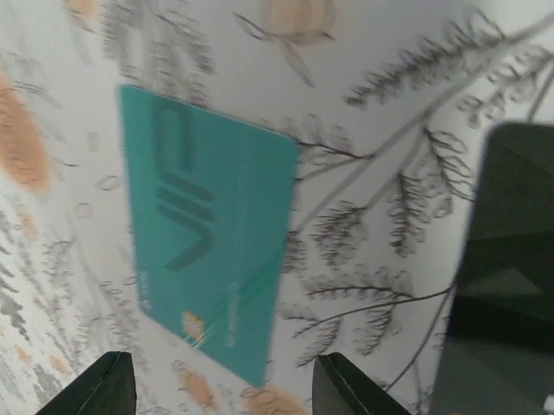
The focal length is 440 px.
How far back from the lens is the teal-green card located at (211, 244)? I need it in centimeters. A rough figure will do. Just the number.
12
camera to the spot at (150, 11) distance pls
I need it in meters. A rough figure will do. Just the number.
0.10
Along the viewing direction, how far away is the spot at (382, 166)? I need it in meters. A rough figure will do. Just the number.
0.08
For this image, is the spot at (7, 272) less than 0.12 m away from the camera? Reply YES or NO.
NO
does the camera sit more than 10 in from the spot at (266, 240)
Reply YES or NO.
NO
